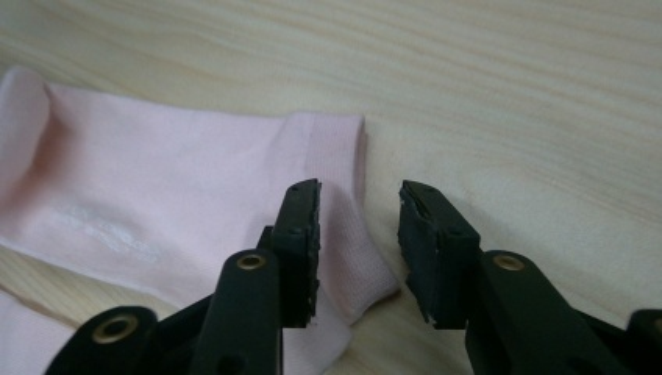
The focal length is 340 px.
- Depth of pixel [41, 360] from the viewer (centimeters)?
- 12.2 centimeters, roughly.
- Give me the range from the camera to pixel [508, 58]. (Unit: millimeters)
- About 130 millimeters from the camera.
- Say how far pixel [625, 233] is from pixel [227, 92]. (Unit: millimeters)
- The distance is about 154 millimeters.
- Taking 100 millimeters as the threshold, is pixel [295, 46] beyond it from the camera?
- yes
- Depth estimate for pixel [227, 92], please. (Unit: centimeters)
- Somewhere near 14.9 centimeters.
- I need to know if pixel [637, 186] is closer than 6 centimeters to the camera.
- no
